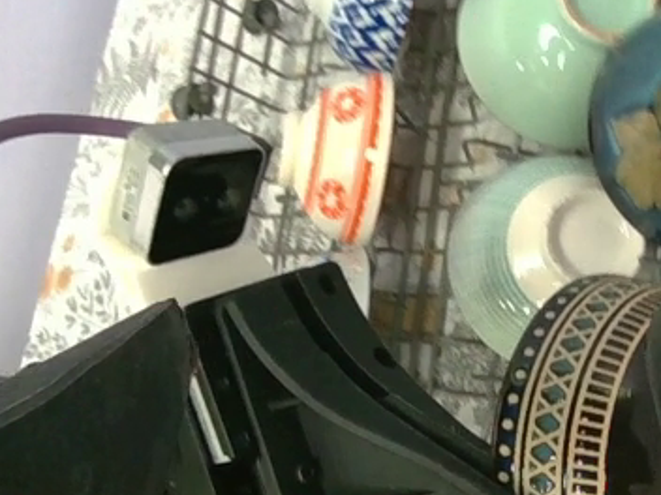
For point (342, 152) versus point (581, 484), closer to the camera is point (581, 484).
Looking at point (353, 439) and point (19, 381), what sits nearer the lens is point (19, 381).
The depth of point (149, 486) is 0.132 m.
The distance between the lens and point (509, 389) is 0.234 m.
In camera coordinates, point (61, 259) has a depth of 0.869 m.
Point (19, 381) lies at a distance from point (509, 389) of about 0.158 m.
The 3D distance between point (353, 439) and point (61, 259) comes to 0.682 m.
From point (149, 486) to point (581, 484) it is 0.129 m.
